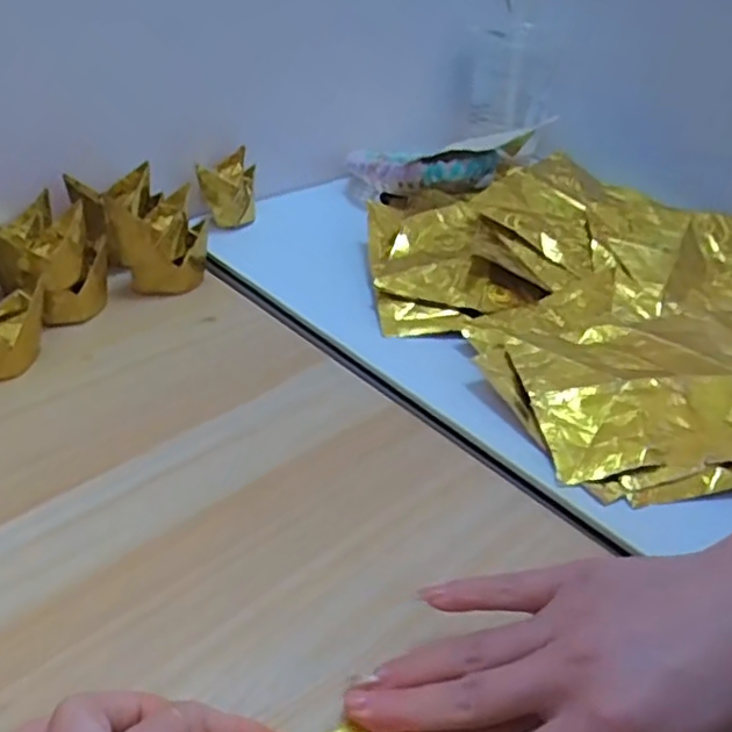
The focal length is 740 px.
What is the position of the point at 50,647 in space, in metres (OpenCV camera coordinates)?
(-0.123, 0.110, 0.290)

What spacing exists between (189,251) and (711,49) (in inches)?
16.39

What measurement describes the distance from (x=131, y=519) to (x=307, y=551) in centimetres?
8.3

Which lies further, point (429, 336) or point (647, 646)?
point (429, 336)

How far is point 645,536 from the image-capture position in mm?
359

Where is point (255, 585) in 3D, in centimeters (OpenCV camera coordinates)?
(-4.9, 9.6, 32.5)

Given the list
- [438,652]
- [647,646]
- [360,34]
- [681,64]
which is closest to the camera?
[647,646]

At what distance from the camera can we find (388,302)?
489 mm

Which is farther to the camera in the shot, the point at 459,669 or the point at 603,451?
the point at 603,451

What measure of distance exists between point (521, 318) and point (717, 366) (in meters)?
0.118

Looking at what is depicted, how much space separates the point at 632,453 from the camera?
0.379 meters

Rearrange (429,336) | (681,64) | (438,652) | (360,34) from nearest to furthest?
(438,652)
(429,336)
(681,64)
(360,34)

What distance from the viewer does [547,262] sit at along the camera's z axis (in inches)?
20.52

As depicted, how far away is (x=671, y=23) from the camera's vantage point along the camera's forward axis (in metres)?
0.503

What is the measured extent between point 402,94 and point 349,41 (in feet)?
0.275

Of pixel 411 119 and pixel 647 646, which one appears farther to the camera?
pixel 411 119

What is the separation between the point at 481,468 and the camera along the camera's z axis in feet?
1.292

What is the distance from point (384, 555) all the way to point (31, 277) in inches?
10.60

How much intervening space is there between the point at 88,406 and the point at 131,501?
8.2cm

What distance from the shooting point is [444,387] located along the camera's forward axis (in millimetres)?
433

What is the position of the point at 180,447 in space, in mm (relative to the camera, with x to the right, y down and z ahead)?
(-97, 43, 391)

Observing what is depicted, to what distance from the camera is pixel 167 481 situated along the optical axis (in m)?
0.370

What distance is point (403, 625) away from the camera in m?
0.308
